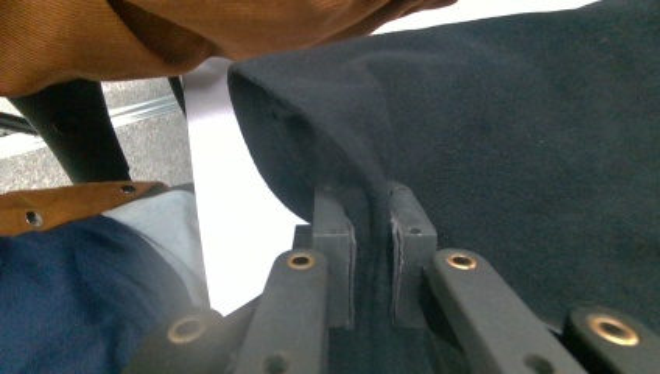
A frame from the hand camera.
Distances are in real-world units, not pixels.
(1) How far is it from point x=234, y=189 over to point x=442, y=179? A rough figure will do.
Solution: 11 cm.
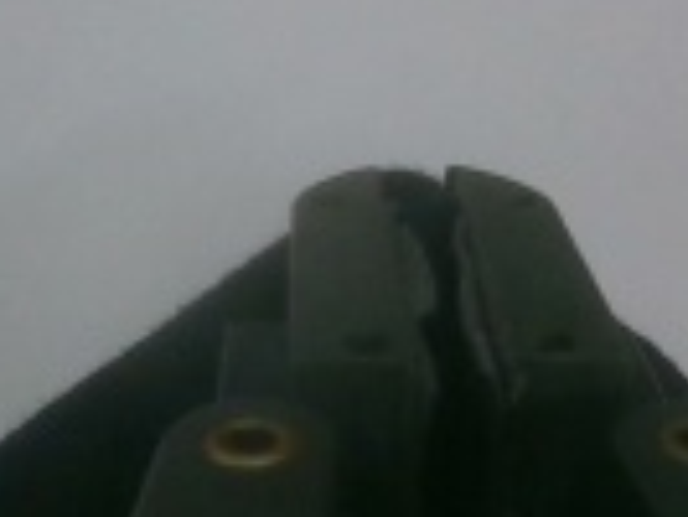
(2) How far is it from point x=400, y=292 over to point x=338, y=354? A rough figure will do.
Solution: 1 cm.
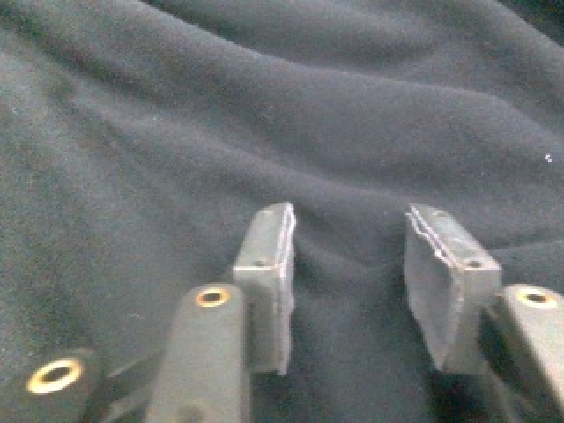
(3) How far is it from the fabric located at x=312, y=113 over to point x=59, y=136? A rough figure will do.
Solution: 8 cm.
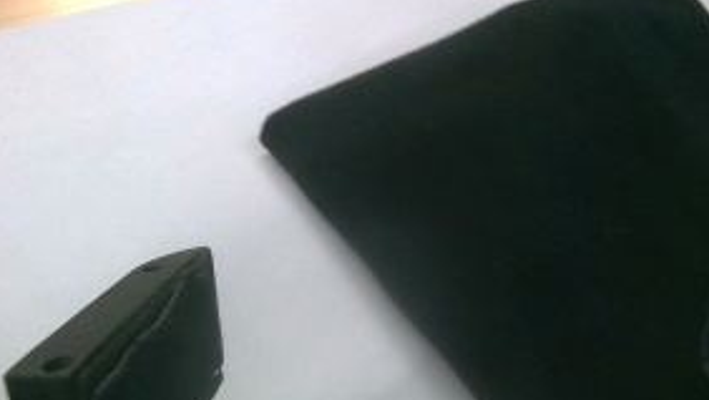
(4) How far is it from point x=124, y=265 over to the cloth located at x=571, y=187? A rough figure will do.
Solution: 16 cm.
